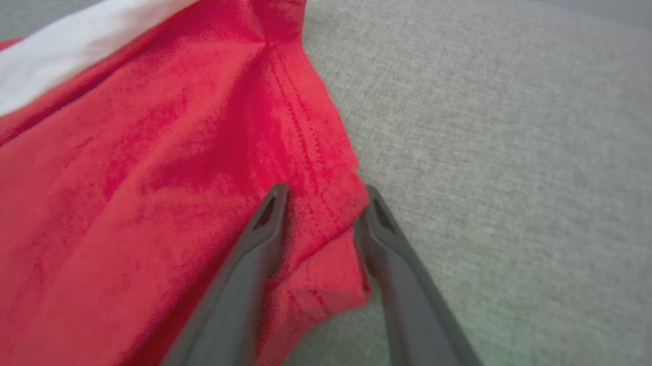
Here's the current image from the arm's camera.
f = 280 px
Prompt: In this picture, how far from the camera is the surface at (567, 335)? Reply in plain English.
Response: Looking through the camera, the surface at (567, 335) is about 9.2 centimetres away.

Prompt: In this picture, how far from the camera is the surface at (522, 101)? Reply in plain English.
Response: Looking through the camera, the surface at (522, 101) is about 13.7 centimetres away.

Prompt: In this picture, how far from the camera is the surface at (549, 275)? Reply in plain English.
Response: Looking through the camera, the surface at (549, 275) is about 10.0 centimetres away.

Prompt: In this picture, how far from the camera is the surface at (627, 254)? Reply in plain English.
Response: Looking through the camera, the surface at (627, 254) is about 10.3 centimetres away.

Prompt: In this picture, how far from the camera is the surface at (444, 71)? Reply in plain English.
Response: Looking through the camera, the surface at (444, 71) is about 14.6 centimetres away.

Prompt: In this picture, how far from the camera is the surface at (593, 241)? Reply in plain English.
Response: Looking through the camera, the surface at (593, 241) is about 10.5 centimetres away.

